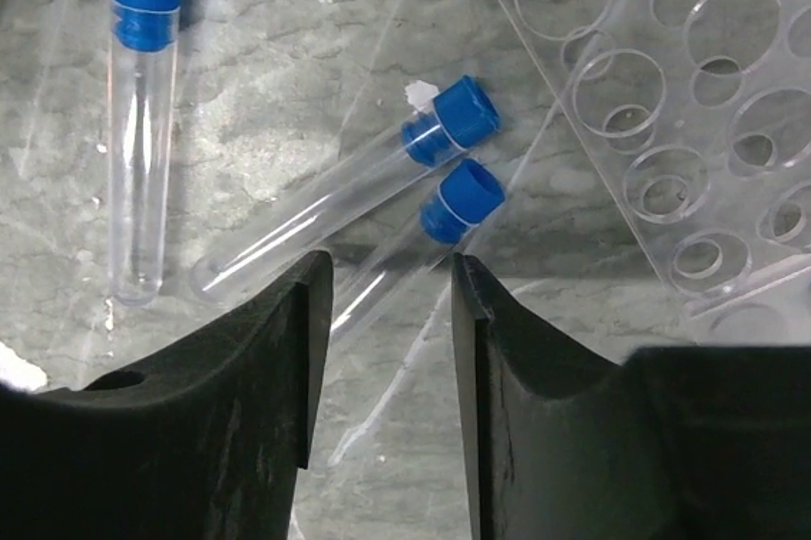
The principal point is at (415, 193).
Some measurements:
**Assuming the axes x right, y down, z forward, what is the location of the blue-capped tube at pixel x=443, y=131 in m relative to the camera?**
(0.006, -0.013, 0.134)

